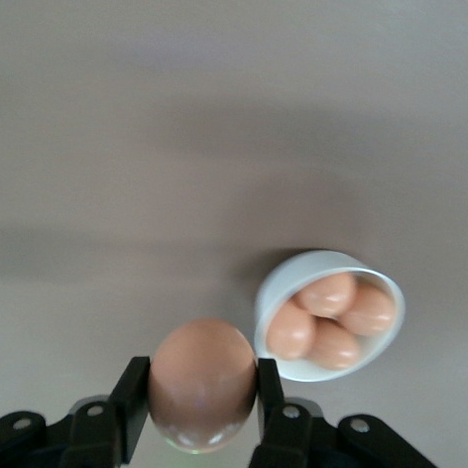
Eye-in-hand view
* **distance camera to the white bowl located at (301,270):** 29 cm
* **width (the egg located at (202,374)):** 4 cm
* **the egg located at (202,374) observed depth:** 13 cm
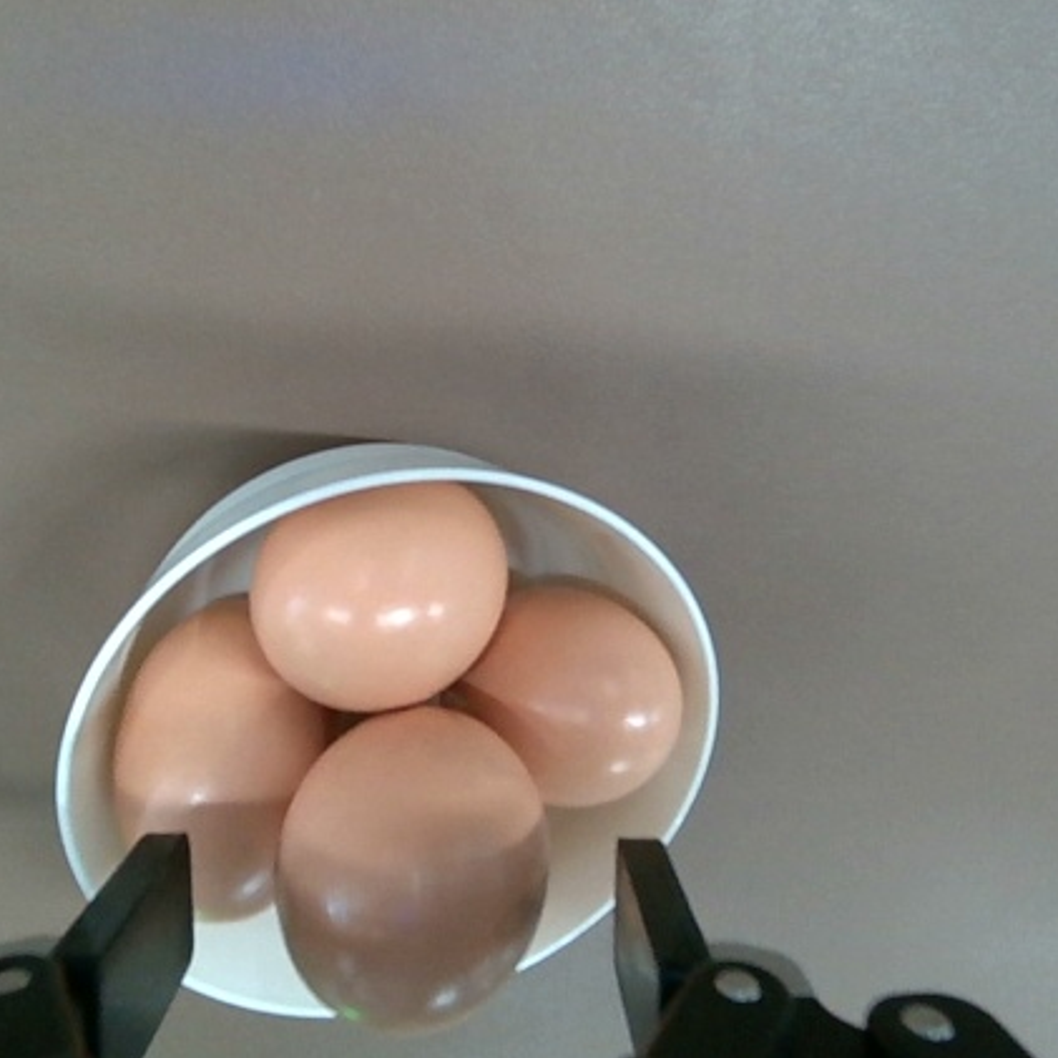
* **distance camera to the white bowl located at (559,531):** 19 cm
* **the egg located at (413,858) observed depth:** 14 cm
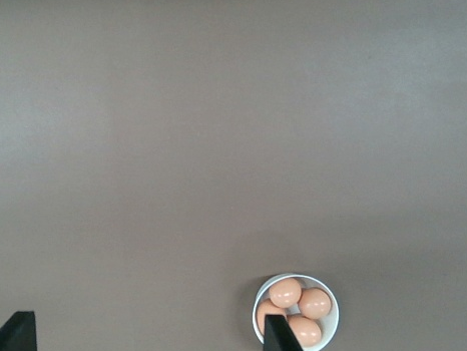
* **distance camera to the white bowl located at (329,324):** 52 cm
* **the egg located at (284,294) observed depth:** 52 cm
